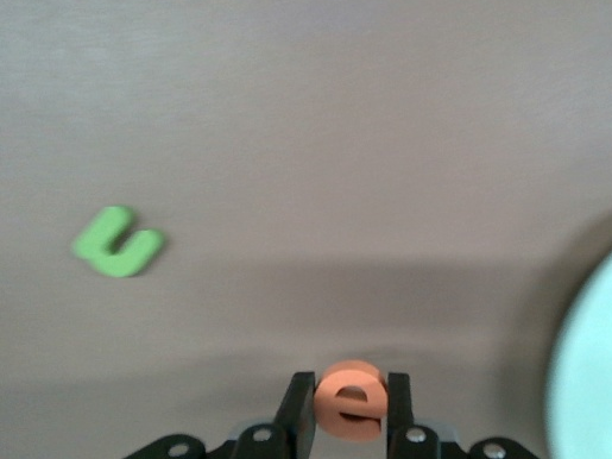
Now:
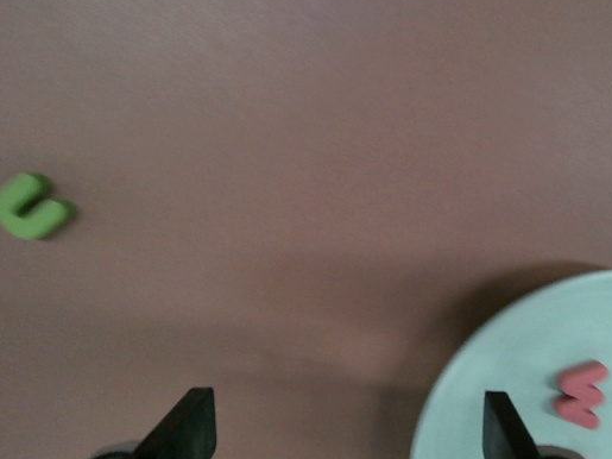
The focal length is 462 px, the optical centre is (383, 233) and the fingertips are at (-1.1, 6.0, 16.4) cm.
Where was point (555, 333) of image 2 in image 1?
out of view
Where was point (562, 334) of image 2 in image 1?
out of view
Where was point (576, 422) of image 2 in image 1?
out of view
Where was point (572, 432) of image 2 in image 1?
out of view
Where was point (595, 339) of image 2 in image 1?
out of view
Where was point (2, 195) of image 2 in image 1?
[90, 234]
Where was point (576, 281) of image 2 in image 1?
out of view
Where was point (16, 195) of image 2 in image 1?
[105, 231]
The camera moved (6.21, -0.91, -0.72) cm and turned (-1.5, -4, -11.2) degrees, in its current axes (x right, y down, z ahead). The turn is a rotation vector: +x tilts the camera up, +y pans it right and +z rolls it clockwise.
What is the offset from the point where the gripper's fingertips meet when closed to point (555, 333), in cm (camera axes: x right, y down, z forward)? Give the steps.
Match in image 1: out of view, so can't triangulate
Depth by eye ≈ 23.0 cm
Right of the camera = (x - centre x) × depth / focal length = (555 - 383) × 23.0 / 462 = 8.6 cm
Down from the camera = (y - centre y) × depth / focal length = (333 - 233) × 23.0 / 462 = 5.0 cm
Offset = (right, down, depth) - fingertips = (8.6, 5.0, 23.0) - (-1.1, 6.0, 16.4) = (9.7, -1.0, 6.6) cm
If I closed now, would that point be between the fingertips? no
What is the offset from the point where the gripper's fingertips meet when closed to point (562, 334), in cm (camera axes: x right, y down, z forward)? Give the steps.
Match in image 1: out of view, so can't triangulate
Depth by eye ≈ 23.1 cm
Right of the camera = (x - centre x) × depth / focal length = (562 - 383) × 23.1 / 462 = 9.0 cm
Down from the camera = (y - centre y) × depth / focal length = (334 - 233) × 23.1 / 462 = 5.1 cm
Offset = (right, down, depth) - fingertips = (9.0, 5.1, 23.1) - (-1.1, 6.0, 16.4) = (10.1, -0.9, 6.7) cm
If I closed now, would that point be between the fingertips? no
